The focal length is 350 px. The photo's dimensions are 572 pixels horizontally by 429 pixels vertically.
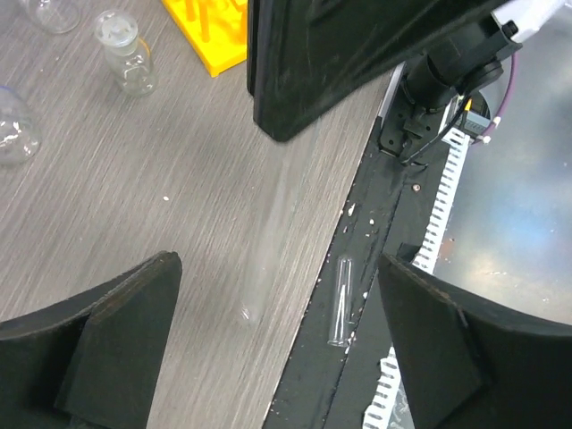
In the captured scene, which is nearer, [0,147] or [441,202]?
[0,147]

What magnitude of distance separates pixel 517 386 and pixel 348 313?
0.341m

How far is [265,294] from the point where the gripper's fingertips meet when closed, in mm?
245

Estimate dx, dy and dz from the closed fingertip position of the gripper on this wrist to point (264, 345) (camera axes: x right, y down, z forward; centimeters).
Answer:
(-2.1, 11.9, 22.4)

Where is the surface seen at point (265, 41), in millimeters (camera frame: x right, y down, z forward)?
(-5, -45, 89)

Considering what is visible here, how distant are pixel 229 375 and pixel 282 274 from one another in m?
0.118

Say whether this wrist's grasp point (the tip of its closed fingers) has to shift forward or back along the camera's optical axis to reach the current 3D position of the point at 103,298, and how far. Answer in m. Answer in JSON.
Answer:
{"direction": "back", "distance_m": 0.058}

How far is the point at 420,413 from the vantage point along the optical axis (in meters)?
0.105

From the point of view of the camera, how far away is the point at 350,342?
388 millimetres

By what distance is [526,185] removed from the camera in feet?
1.522

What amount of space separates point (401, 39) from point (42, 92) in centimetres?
43.1

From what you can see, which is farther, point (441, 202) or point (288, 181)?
point (441, 202)

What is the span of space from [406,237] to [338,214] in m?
0.087

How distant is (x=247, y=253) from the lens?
0.389 meters

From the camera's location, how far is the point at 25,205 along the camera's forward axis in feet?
1.187

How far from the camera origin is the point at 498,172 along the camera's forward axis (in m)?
0.461

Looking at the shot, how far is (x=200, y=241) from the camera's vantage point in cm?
38.4

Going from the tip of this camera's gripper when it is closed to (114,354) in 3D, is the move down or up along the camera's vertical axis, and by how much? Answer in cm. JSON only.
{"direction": "down", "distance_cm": 1.8}

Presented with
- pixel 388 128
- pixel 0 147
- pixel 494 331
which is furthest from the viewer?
pixel 388 128

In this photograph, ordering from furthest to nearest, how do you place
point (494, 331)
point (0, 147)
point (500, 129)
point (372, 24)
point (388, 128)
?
point (500, 129) → point (388, 128) → point (0, 147) → point (372, 24) → point (494, 331)

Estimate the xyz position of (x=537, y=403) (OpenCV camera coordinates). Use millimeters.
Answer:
(44, 33, 61)

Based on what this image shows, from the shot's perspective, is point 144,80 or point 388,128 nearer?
point 144,80

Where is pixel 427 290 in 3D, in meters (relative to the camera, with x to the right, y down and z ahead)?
(0.040, 0.021, 0.100)

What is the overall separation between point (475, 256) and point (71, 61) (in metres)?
0.534

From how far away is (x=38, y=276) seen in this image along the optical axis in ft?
1.153

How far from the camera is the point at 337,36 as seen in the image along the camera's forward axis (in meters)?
0.089

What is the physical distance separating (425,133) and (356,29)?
0.391 m
